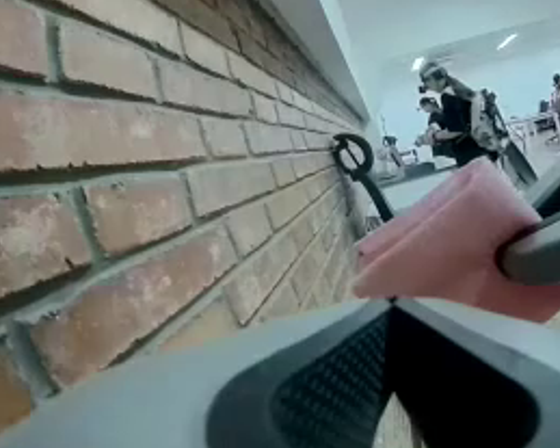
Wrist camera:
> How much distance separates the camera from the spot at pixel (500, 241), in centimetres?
approximately 14.3 centimetres
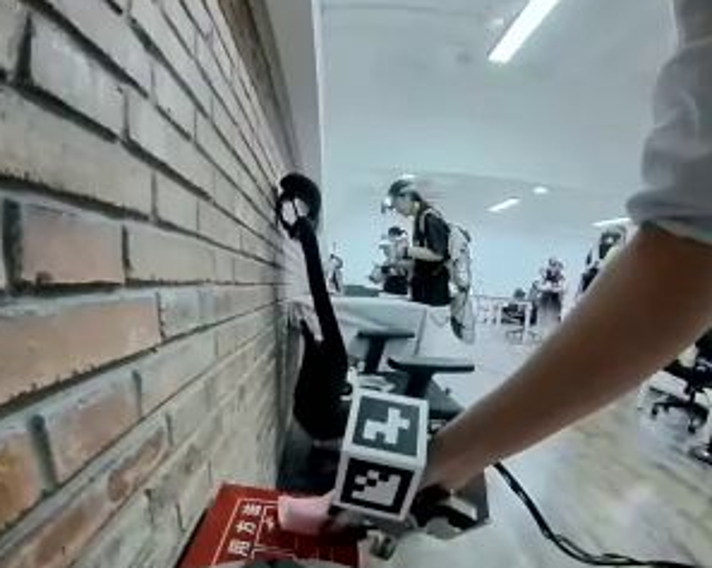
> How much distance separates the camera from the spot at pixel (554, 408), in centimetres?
approximately 25.7 centimetres
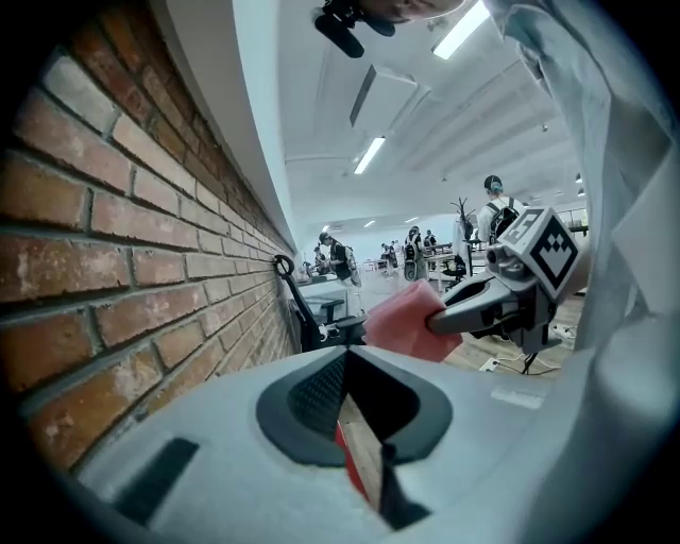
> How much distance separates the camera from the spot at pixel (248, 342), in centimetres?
approximately 43.3 centimetres
